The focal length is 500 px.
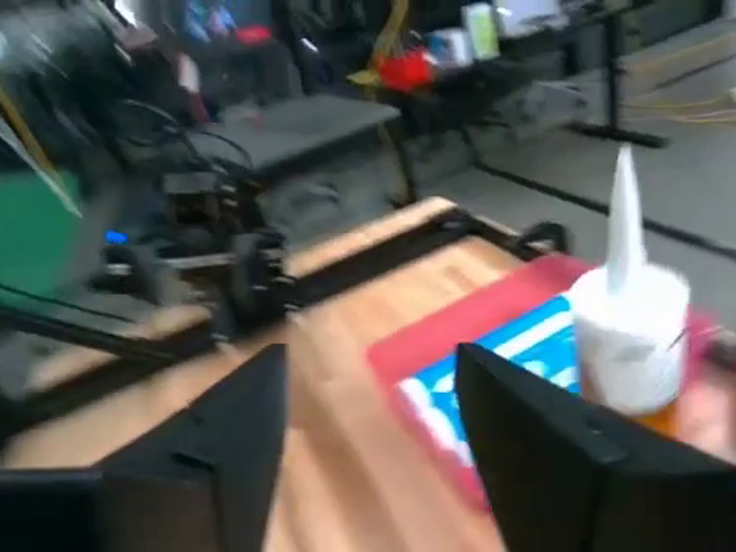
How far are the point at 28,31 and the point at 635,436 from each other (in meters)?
3.935

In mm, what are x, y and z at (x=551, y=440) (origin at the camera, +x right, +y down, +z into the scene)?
(25, 23, 70)

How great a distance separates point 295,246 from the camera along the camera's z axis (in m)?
3.010

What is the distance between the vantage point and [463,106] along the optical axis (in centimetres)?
357.0

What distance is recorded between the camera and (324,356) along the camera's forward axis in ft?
2.105

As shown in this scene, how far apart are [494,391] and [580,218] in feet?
8.438

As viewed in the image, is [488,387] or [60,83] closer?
[488,387]

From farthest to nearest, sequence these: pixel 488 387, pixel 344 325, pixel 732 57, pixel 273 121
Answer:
pixel 732 57 > pixel 273 121 > pixel 344 325 > pixel 488 387

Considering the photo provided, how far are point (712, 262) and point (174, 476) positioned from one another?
7.410 ft

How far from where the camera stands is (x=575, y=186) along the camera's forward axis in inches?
107.78

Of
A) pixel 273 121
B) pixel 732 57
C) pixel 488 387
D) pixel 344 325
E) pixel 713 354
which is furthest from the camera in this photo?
pixel 732 57

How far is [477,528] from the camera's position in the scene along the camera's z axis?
0.400m

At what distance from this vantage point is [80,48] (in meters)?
3.100

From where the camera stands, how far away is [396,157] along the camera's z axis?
9.165 feet

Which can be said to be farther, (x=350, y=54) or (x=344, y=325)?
(x=350, y=54)

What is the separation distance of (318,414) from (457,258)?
33.7 cm

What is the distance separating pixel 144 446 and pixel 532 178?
311.8cm

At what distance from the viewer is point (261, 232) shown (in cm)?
53.0

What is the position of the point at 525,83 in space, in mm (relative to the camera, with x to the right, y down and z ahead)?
(1228, -1514, 3989)

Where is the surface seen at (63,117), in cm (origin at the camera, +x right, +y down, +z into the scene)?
(-205.7, -107.4, 319.3)

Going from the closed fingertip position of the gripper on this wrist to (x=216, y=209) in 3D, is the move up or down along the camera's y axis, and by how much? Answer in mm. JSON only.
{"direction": "up", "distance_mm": 89}

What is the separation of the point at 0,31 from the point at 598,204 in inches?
142.43

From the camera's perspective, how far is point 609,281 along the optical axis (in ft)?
0.797

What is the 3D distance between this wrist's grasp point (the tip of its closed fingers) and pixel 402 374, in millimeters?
410

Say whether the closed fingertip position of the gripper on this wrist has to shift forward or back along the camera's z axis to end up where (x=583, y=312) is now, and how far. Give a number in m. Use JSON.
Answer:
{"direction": "forward", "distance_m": 0.137}

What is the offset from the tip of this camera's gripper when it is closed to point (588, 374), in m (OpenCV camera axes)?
(0.110, 0.032, 0.154)

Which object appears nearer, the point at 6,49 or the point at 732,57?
the point at 6,49
